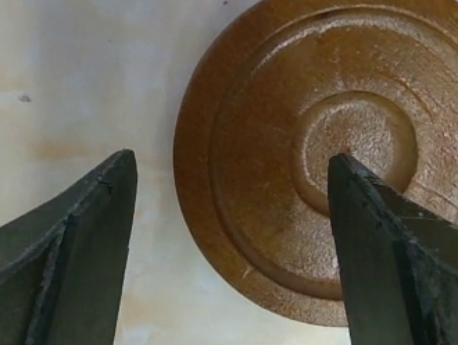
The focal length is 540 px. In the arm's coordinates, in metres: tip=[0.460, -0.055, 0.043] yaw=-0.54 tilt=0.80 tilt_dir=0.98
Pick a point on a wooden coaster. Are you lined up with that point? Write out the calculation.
Wooden coaster: at (375, 68)
Spot straight below the gripper: (230, 158)
Offset right in the image ~ 0.043 m
Offset up in the image ~ 0.027 m
Image right, in the arm's axes = (cos(yaw), sin(yaw)) = (cos(-0.54), sin(-0.54)) = (0.858, -0.514)
Image up, in the arm's axes = (-sin(yaw), cos(yaw)) = (0.514, 0.858)
Move = offset right * image right + offset up * image up = 0.043 * (0.858, -0.514) + 0.027 * (0.514, 0.858) = (0.051, 0.001) m
New position = tip + move = (0.460, -0.055) + (0.051, 0.001) = (0.511, -0.054) m
Distance to move = sqrt(0.051**2 + 0.001**2) = 0.051 m
Lined up (within 0.02 m)? 0.051 >= 0.02, so no
